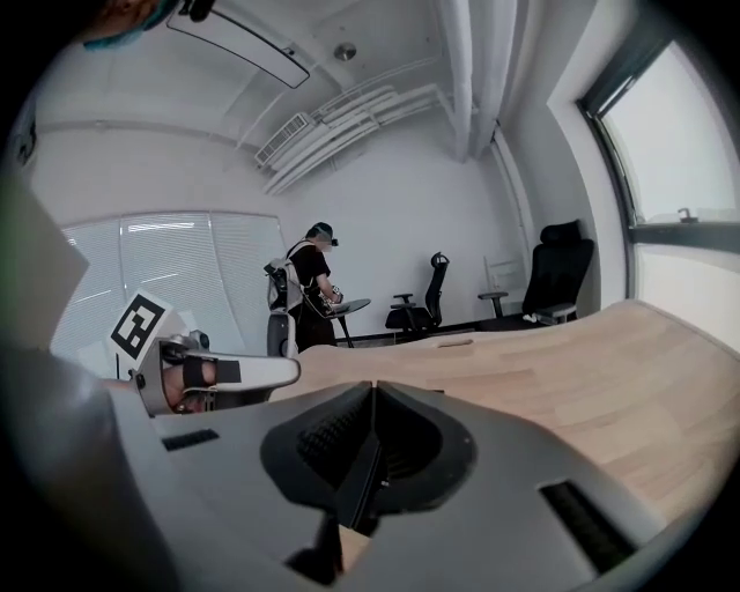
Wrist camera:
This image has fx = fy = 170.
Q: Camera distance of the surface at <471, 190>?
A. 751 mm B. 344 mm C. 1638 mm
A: C
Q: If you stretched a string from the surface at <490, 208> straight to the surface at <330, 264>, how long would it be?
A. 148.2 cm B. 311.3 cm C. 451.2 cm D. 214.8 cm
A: D
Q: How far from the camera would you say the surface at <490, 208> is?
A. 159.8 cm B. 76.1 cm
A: A
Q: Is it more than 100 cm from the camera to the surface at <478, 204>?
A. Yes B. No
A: A
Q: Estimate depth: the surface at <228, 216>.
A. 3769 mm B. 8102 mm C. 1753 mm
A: C
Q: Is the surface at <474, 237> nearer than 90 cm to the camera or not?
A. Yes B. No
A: B
